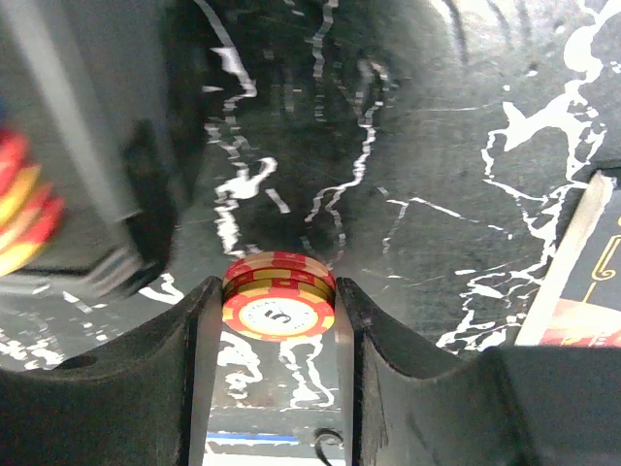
1. Is the point at (x=553, y=175) set back farther from the camera than the point at (x=417, y=40)? Reply YES or NO.
YES
2. Taking 4 centimetres as the threshold, is the point at (x=124, y=183) beyond it from the camera? Reply YES or NO.
YES
3. From where the camera stands, is the point at (x=294, y=176) or the point at (x=104, y=228) closer? Reply in plain English.
The closer one is the point at (x=104, y=228).
4. Need to know the nearer one: the point at (x=534, y=216) or the point at (x=508, y=278). Reply in plain English.
The point at (x=534, y=216) is the nearer one.
